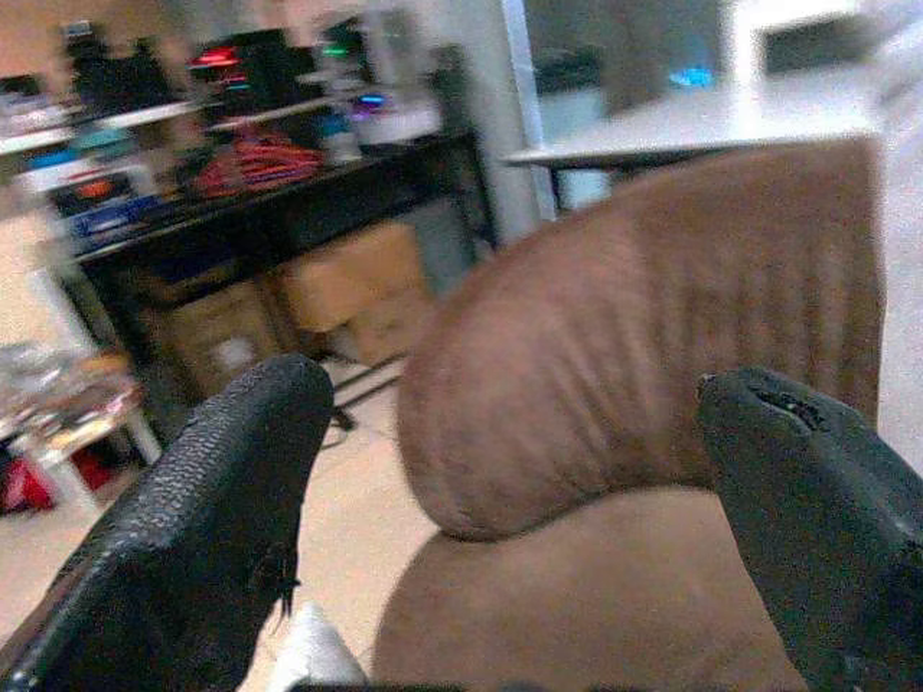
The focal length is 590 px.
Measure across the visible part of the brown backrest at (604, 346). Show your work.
Real size ≈ 50.1 cm
Endpoints: (400, 398), (877, 278)
Size in the image = √((877 - 400)² + (398 - 278)²) = 492 px
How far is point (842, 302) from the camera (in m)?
0.567
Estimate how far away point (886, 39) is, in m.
1.100
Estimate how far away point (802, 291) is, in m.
0.589
